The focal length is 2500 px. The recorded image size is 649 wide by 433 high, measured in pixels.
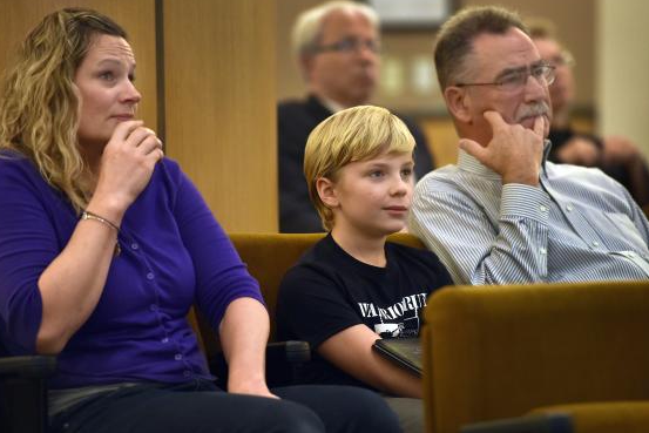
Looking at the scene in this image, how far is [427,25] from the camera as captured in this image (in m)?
15.6

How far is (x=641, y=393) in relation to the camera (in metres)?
4.13

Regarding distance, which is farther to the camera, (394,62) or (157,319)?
(394,62)

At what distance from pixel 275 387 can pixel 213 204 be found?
1307 millimetres

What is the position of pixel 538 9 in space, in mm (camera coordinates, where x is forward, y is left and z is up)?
(15619, -1332, 1288)

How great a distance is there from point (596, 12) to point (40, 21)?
10.8 metres

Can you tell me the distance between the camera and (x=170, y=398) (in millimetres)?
4194

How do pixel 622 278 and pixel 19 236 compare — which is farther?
pixel 622 278

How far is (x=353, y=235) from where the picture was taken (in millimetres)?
5184

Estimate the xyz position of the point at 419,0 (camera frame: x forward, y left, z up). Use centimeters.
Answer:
(1551, -59, 134)

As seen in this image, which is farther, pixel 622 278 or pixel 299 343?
pixel 622 278

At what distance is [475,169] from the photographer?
233 inches

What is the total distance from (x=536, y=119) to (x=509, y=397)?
218cm

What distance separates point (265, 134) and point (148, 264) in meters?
1.73

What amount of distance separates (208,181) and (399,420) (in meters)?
1.45

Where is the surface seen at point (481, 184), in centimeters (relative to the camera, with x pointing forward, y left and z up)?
(586, -37, 7)

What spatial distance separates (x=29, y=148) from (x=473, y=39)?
6.08ft

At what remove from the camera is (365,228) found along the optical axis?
203 inches

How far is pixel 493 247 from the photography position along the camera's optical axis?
553 centimetres

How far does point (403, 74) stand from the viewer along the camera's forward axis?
51.5ft

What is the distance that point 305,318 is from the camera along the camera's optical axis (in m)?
4.90

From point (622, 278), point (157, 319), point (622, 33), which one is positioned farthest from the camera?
point (622, 33)

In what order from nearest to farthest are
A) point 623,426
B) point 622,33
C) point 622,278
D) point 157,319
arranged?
point 623,426 → point 157,319 → point 622,278 → point 622,33
